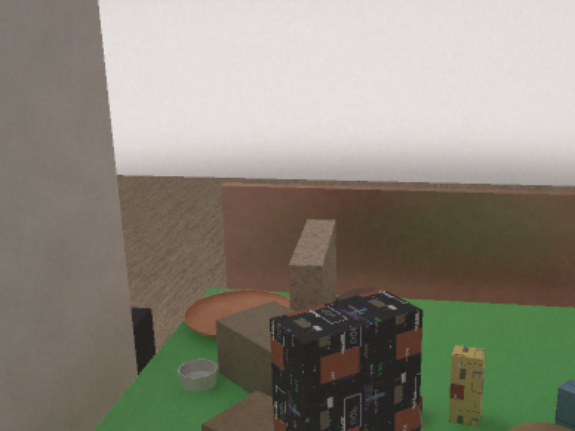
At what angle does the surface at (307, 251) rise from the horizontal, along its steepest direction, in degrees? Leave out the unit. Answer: 0
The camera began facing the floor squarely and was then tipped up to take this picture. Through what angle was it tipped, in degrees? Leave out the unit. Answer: 74
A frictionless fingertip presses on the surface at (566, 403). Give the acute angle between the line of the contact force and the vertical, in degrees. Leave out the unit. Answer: 90
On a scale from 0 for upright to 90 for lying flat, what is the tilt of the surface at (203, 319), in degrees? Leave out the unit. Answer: 89
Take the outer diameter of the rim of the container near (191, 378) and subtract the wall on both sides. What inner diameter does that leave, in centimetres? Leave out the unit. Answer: 4
